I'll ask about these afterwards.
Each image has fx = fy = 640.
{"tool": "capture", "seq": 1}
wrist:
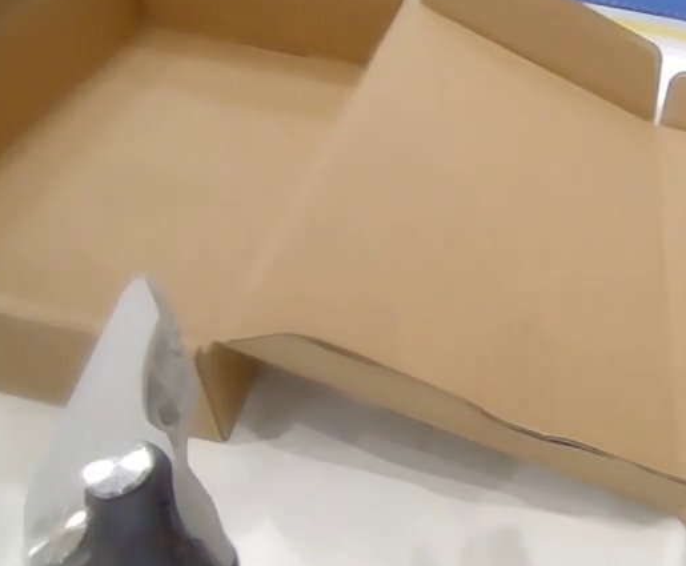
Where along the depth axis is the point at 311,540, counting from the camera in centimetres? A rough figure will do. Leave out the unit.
27
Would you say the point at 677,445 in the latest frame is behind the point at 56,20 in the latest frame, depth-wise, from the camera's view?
No
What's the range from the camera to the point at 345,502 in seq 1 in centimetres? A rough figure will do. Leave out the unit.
28
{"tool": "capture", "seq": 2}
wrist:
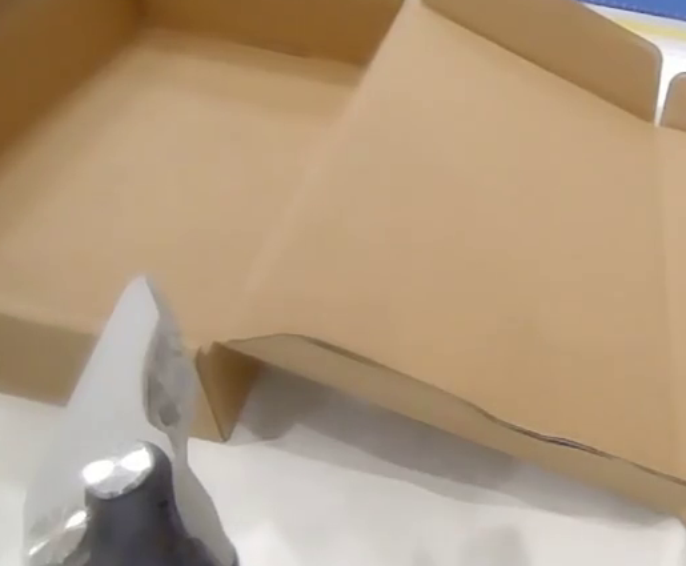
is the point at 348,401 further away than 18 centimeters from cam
Yes
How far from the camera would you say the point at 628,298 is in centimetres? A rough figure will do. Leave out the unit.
32
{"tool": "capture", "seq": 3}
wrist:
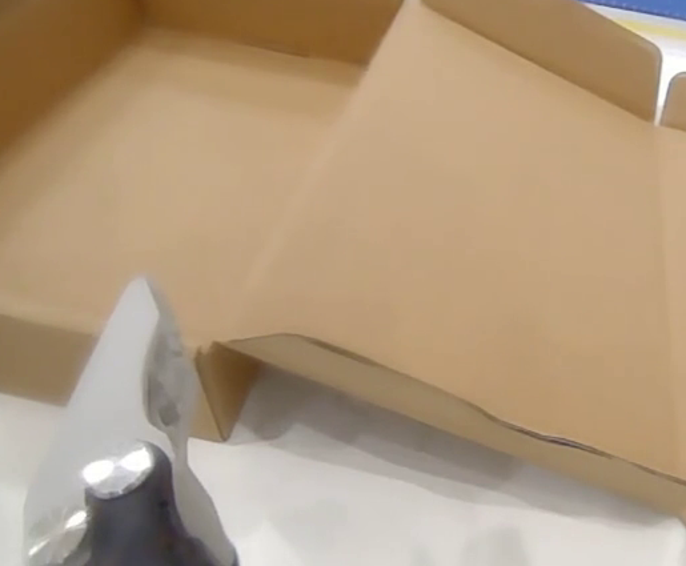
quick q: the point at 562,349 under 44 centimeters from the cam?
Yes
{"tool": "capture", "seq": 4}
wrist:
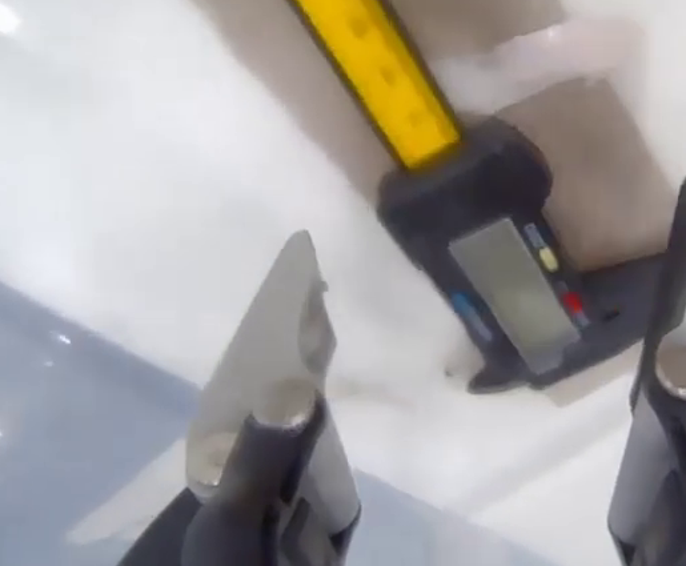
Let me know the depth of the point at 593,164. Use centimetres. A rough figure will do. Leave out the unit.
14
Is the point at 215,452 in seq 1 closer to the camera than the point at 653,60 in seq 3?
Yes
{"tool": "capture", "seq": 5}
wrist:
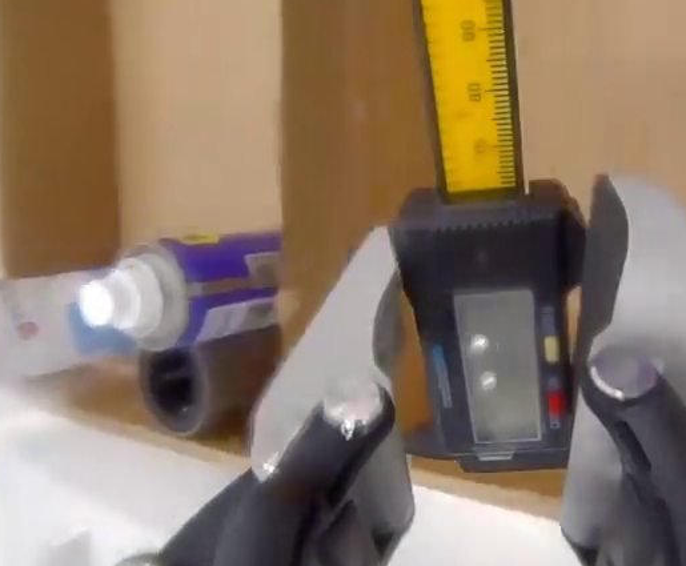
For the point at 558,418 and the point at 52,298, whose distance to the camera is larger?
point at 52,298
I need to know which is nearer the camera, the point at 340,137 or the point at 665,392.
point at 665,392
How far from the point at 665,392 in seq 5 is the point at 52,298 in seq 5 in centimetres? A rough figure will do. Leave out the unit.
33
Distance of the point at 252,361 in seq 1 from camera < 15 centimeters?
No
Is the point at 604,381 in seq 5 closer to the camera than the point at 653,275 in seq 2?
Yes
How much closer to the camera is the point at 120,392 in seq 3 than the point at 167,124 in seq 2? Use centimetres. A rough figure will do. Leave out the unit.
35
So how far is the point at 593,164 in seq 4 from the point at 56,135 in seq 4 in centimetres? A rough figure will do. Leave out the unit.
12
